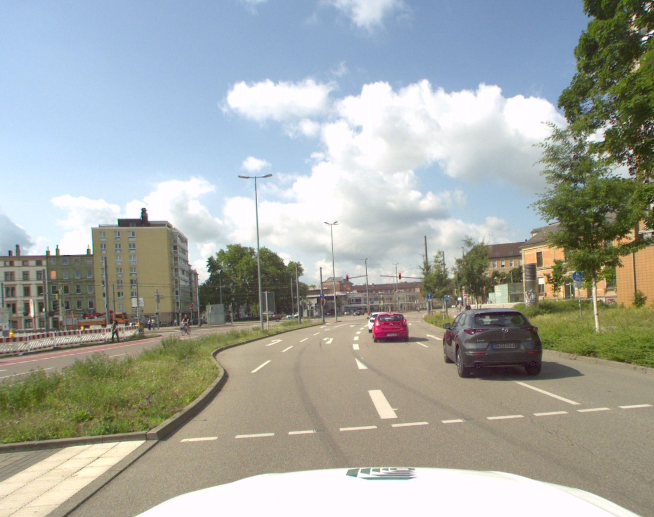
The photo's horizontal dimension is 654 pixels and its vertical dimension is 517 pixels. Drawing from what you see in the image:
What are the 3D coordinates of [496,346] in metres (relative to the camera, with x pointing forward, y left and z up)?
(8.24, -3.53, -1.78)

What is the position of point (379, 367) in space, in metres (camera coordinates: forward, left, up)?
(11.08, -1.46, -2.92)

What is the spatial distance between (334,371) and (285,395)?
310 centimetres

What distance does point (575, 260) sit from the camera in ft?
35.7

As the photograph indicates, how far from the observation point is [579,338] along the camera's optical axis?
36.5 ft

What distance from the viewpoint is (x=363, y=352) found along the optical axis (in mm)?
15437

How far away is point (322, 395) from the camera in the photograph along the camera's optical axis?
7.69 m

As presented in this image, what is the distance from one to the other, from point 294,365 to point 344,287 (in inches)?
1673

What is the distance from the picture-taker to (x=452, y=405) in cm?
627

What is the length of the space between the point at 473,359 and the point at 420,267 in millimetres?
38759

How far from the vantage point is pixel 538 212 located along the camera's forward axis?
11259mm

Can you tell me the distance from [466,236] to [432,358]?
40.3 ft

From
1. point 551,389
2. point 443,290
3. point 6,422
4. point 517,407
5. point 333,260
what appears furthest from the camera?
point 333,260

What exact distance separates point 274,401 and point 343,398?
1.22 metres

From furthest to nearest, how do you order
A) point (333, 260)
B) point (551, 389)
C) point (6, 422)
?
1. point (333, 260)
2. point (551, 389)
3. point (6, 422)

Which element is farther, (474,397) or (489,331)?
(489,331)

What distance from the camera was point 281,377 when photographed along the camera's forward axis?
33.5ft

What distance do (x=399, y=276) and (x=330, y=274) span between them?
29.5 ft

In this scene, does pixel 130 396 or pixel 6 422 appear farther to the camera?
pixel 130 396

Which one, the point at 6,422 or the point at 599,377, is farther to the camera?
the point at 599,377

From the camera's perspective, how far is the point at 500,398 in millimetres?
6537

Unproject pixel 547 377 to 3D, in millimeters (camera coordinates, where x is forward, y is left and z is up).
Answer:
(8286, -4723, -2476)

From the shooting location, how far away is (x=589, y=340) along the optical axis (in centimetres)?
1112
